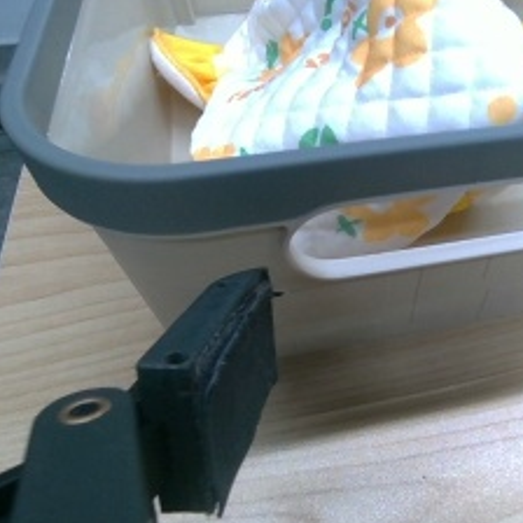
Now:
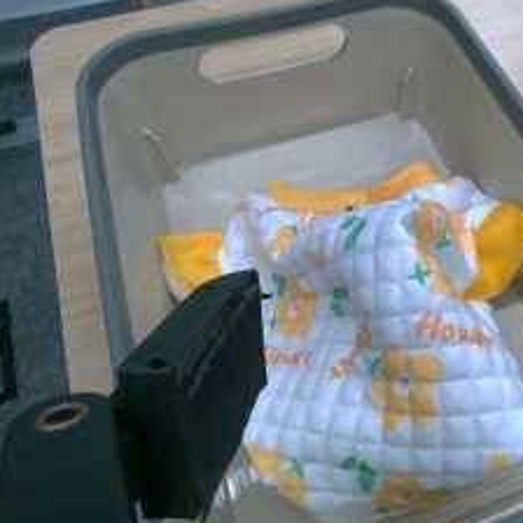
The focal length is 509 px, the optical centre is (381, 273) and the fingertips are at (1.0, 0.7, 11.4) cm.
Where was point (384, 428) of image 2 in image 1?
[358, 86]
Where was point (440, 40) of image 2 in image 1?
out of view
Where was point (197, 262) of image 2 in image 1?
[191, 60]
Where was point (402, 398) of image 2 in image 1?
[386, 41]
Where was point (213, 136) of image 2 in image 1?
out of view
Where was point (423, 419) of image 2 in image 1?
[408, 57]
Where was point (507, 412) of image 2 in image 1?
[515, 43]
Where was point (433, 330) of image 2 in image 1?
out of view
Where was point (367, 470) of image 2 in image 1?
[332, 141]
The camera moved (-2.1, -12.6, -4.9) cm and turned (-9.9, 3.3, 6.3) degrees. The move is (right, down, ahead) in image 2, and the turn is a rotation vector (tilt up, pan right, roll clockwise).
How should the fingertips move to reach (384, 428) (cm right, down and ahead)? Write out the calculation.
Same point in image 1: (358, 86)
Lens distortion: small
Corrected for the turn = (358, 86) rotated by (9.9, -3.3, -6.3) degrees = (298, -17)
Shift in y = -17 - 428 = -445 px
Pixels from centre = -17 - 273 = -290 px
Depth = (focal length * move down - pixels from centre * move ahead) / shift = (509 * (-12.6) - (-290) * (-4.9)) / (-445) = (-6413.4 - 1421) / (-445) = -7834.4 / (-445) = 17.6 cm
Right of the camera = (x - centre x) * depth / focal length = (384 - 381) * 17.6 / 509 = 0.1 cm
Down from the camera = (y - centre y) * depth / focal length = (428 - 273) * 17.6 / 509 = 5.4 cm
From the fingertips = (right, down, depth) - fingertips = (0.1, 5.4, 17.6) - (1.0, 0.7, 11.4) = (-0.9, 4.7, 6.2) cm
Between the fingers? no
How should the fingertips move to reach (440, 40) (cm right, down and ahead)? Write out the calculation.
Same point in image 1: out of view, so can't triangulate
Depth ≈ 28.4 cm
Right of the camera = (x - centre x) * depth / focal length = (440 - 381) * 28.4 / 509 = 3.3 cm
Down from the camera = (y - centre y) * depth / focal length = (40 - 273) * 28.4 / 509 = -13.0 cm
From the fingertips = (right, down, depth) - fingertips = (3.3, -13.0, 28.4) - (1.0, 0.7, 11.4) = (2.3, -13.7, 17.0) cm
Between the fingers? no
